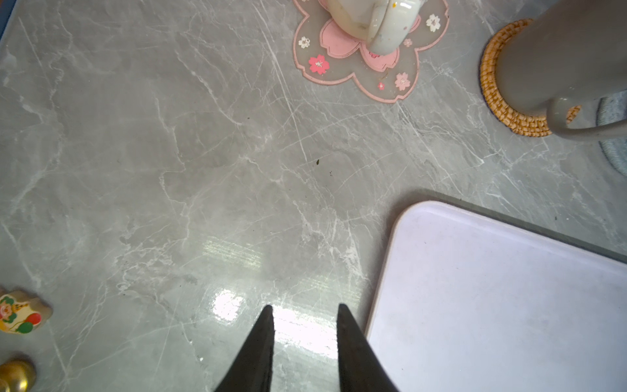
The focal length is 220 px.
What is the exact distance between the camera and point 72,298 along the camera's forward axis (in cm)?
18.5

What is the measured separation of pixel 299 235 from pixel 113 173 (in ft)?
0.553

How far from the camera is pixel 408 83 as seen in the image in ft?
0.679

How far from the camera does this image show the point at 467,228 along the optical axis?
0.204m

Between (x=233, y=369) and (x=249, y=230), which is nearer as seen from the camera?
(x=233, y=369)

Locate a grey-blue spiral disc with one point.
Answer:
[614,149]

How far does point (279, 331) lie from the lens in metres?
0.193

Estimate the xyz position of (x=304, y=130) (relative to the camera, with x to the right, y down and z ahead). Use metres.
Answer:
(-0.001, -0.053, 0.201)

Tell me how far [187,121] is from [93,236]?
121 millimetres

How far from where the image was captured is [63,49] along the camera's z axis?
192mm

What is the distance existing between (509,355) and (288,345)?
204mm

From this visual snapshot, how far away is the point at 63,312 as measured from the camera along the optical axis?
0.603ft

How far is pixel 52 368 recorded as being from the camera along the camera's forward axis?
0.182 meters

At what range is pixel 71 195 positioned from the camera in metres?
0.188

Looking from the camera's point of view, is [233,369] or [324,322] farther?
[324,322]

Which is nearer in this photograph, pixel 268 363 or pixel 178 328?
pixel 268 363

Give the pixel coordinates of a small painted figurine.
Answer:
(20, 312)

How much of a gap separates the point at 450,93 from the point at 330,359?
25.7cm

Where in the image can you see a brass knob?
(15, 375)

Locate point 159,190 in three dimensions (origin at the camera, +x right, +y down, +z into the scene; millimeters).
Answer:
(-127, -2, 192)
